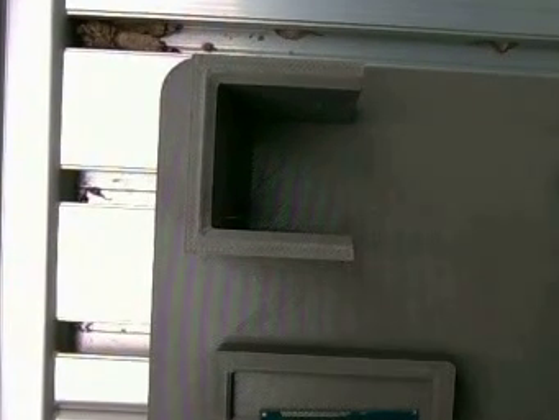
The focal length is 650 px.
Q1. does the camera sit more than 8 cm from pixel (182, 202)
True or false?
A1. true

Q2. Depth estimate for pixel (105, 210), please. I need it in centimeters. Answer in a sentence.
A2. The distance from the camera to pixel (105, 210) is 17.5 cm.

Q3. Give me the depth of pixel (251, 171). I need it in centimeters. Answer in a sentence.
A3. The depth of pixel (251, 171) is 16.6 cm.

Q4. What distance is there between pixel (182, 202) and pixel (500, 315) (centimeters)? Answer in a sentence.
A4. The distance separating pixel (182, 202) and pixel (500, 315) is roughly 8.6 cm.

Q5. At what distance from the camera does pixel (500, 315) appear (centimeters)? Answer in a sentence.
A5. Pixel (500, 315) has a depth from the camera of 16.3 cm.

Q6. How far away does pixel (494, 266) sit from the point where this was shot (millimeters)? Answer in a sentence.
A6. The camera sees pixel (494, 266) at a depth of 163 mm.

